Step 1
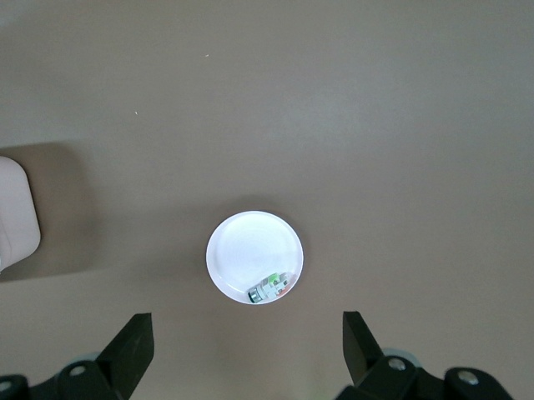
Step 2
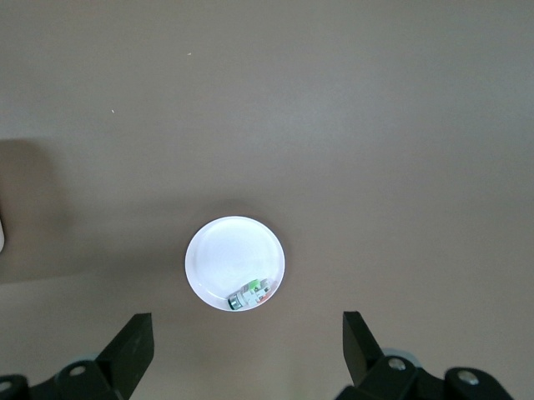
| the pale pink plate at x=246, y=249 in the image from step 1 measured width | 183 millimeters. |
